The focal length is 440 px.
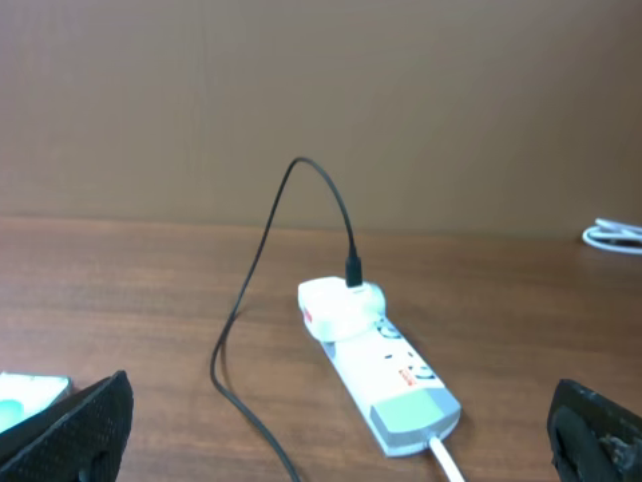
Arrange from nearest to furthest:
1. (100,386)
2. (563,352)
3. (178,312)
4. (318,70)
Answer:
1. (100,386)
2. (563,352)
3. (178,312)
4. (318,70)

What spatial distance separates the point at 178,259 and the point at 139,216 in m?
0.16

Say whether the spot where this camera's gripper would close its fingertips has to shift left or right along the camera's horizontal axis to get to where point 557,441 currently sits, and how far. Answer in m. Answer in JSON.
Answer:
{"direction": "right", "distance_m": 0.046}

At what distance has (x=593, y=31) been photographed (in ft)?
1.62

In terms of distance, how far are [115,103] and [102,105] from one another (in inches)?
0.75

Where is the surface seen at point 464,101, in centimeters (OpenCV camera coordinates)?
(18.5, -17.9, 54.6)

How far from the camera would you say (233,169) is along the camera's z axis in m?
0.62

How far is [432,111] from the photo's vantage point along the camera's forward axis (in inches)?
21.90

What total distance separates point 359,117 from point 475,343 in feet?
1.06

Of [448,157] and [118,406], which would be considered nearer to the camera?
[118,406]

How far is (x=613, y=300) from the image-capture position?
0.46 meters

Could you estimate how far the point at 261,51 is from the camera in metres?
0.55

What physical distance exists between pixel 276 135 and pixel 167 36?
180mm

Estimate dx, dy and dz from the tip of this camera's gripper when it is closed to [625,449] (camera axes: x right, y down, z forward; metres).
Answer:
(0.046, 0.000, -0.026)

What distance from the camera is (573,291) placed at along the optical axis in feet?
1.58

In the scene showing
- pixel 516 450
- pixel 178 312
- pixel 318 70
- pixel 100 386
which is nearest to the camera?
pixel 100 386

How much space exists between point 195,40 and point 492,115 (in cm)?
39.1

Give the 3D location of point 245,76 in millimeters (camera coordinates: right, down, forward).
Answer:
(-97, -212, 564)

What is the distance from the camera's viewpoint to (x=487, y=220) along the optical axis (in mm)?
613

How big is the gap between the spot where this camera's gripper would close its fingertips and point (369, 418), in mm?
234

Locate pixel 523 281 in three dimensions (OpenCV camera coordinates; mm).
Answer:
(240, 48, 501)

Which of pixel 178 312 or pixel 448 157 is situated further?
pixel 448 157

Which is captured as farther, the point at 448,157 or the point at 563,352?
the point at 448,157

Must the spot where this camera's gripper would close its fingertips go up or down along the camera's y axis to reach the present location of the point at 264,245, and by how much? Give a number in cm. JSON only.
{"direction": "up", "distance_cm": 2.8}

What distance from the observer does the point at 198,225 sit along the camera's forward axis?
65.2 cm

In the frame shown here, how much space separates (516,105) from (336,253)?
30.0 centimetres

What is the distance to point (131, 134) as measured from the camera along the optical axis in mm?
616
